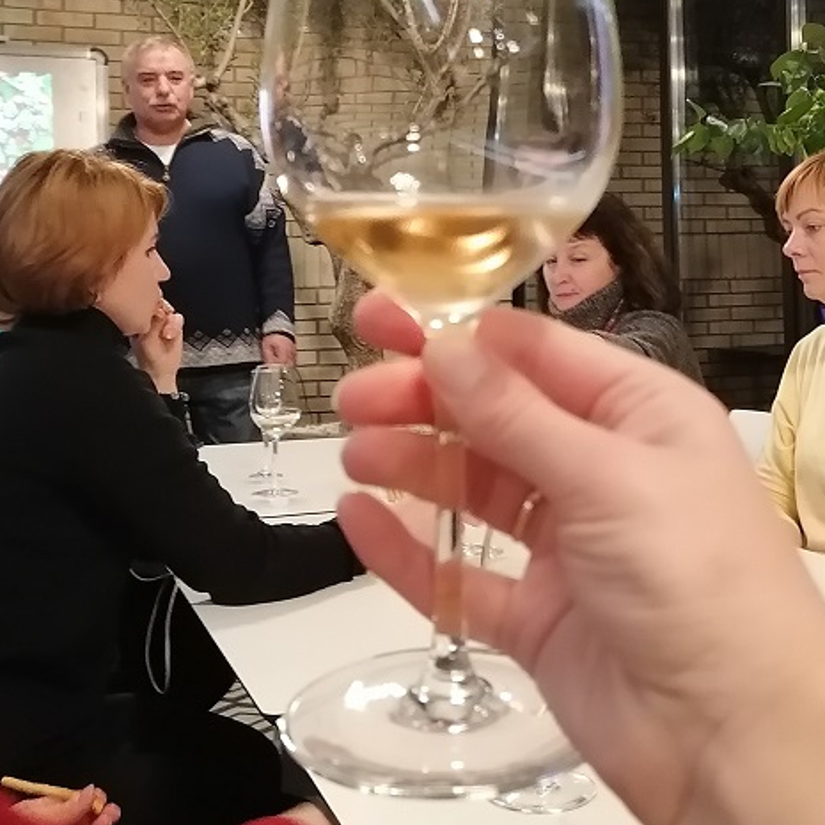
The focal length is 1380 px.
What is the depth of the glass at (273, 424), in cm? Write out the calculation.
Opposite edges: (274, 364), (274, 501)
Real size ≈ 23.2 cm
Apparent size = 501 − 364 = 137 px
Depth = focal length × real size ÷ apparent size = 1380 × 23.2 ÷ 137 = 233.7 cm
